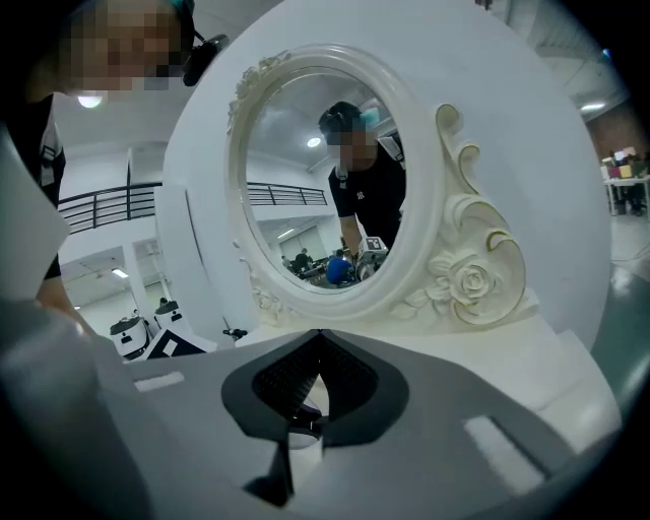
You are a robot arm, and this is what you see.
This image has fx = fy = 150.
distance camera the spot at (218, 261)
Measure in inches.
It's 29.4 in away.

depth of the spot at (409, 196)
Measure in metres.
0.175 m.

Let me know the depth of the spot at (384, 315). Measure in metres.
Roughly 0.249 m.

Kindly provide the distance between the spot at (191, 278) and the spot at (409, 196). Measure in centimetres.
It's about 125.4 cm.

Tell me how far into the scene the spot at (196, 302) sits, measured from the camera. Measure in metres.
That's 0.861 m.

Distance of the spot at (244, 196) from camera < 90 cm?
Yes.

